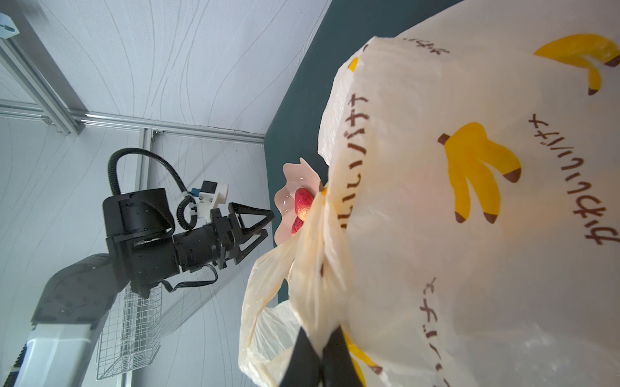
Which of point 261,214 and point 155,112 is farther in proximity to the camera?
point 155,112

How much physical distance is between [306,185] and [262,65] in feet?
1.172

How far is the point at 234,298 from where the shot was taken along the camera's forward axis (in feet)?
2.298

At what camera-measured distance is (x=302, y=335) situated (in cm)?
6.8

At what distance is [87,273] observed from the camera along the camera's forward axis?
26.0 centimetres

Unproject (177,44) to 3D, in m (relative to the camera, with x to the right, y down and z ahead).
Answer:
(-0.332, -0.316, 0.511)

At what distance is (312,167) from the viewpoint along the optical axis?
0.534m

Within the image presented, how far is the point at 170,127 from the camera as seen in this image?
752 mm

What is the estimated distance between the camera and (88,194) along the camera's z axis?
2.007 feet

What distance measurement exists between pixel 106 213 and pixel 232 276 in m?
0.504

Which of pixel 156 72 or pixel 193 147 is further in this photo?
pixel 193 147

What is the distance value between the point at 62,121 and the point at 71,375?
2.134 feet

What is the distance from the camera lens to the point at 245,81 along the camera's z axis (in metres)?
0.653

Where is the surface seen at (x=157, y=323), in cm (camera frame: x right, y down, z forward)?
(-43.4, 34.8, 58.7)

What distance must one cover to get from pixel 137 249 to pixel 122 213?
1.90 inches

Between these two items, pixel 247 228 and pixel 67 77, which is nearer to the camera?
pixel 247 228

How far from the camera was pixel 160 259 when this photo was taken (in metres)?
0.299

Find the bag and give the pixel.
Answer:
[436, 207]
